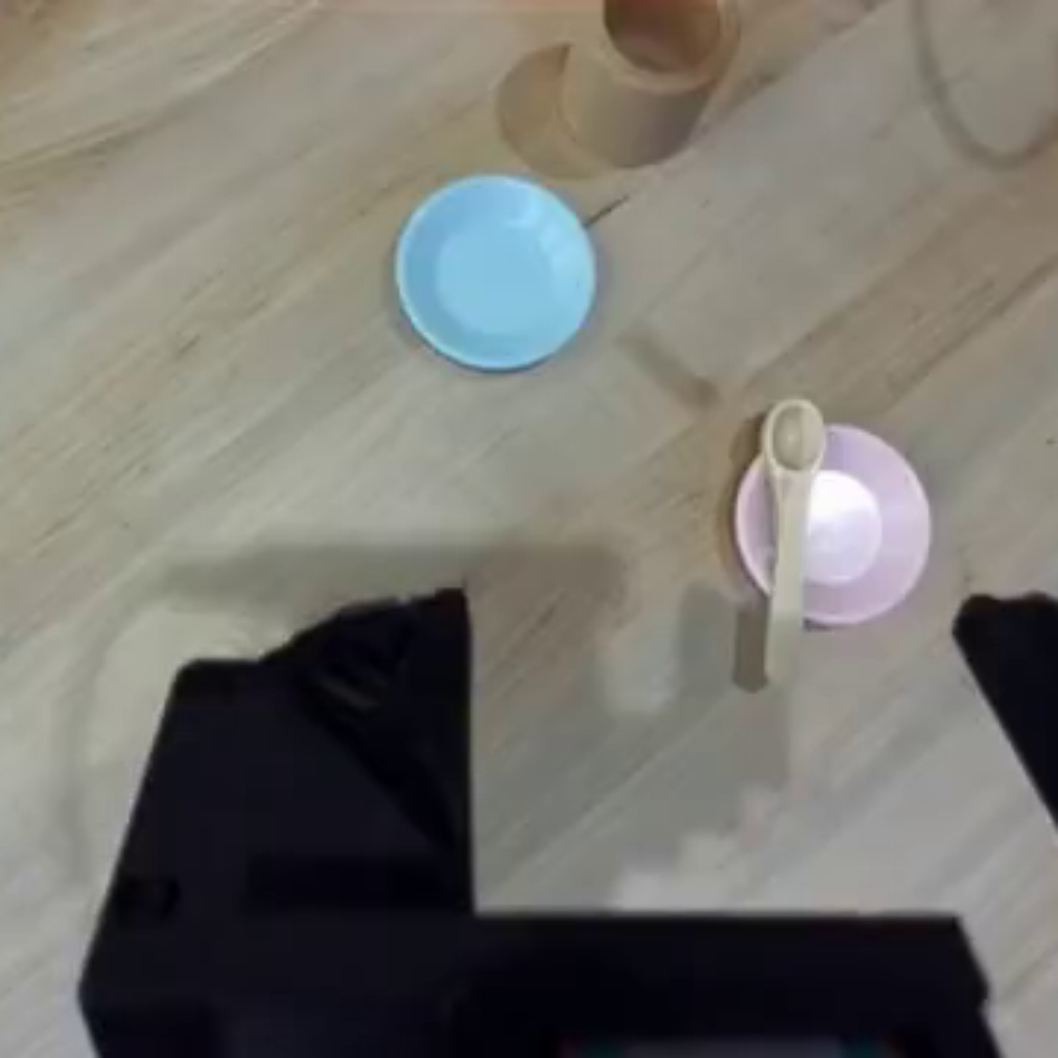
Query: Jaw opening for the light-blue plate @ 492,245?
a. 26 mm b. 78 mm c. 54 mm d. 37 mm
Result: b
Query: Please tell me the depth of the spoon @ 792,424 as seen from the camera.
a. 423 mm b. 240 mm c. 745 mm d. 136 mm
Result: a
